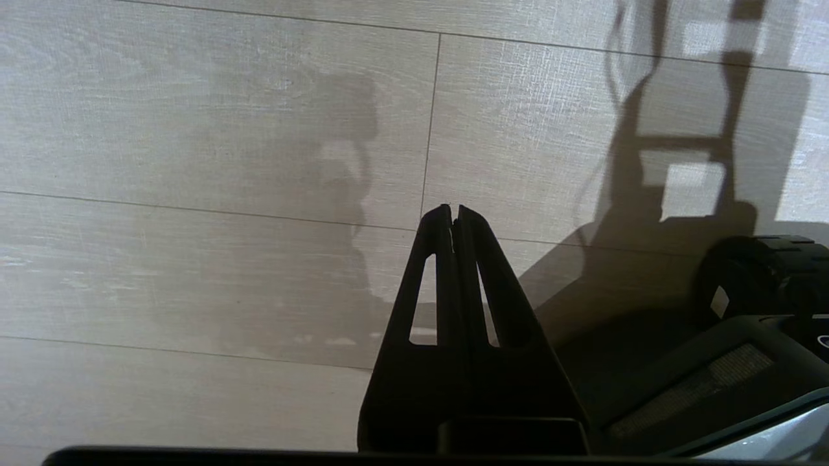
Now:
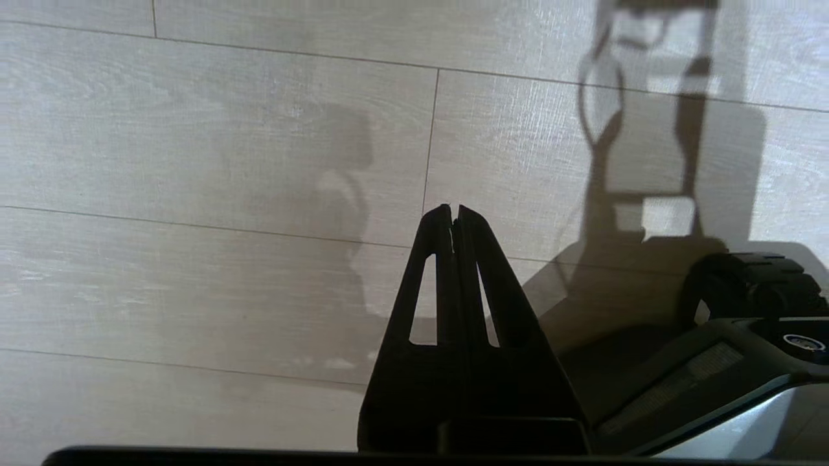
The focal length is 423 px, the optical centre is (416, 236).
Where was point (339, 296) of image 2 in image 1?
[337, 281]
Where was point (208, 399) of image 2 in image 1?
[206, 382]
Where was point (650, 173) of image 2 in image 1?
[671, 149]
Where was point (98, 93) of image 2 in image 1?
[62, 64]
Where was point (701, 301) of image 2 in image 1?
[719, 288]
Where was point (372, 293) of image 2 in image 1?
[372, 277]
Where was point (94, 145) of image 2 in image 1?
[65, 123]
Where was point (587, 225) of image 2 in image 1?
[601, 204]
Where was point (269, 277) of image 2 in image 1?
[262, 261]
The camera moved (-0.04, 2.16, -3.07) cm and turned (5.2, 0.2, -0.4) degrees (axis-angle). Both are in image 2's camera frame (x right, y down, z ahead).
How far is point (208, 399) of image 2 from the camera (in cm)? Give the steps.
Same point in image 1: (206, 382)
Lens distortion: small
Corrected for the turn = (206, 382) rotated by (-5.2, -0.2, 0.4) degrees = (195, 425)
Shift in y = 425 - 399 = 26 px
Pixels from centre = 425 - 236 = 189 px
Depth = (focal length * move down - pixels from centre * move ahead) / shift = (423 * 2.16 - 189 * (-3.07)) / 26 = (913.68 - (-580.23)) / 26 = 1493.91 / 26 = 57.5 cm
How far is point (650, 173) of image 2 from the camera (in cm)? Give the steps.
Same point in image 1: (671, 149)
Lens distortion: small
Corrected for the turn = (671, 149) rotated by (-5.2, -0.2, 0.4) degrees = (666, 190)
Shift in y = 190 - 173 = 17 px
Pixels from centre = 190 - 236 = -46 px
Depth = (focal length * move down - pixels from centre * move ahead) / shift = (423 * 2.16 - (-46) * (-3.07)) / 17 = (913.68 - 141.22) / 17 = 772.46 / 17 = 45.4 cm
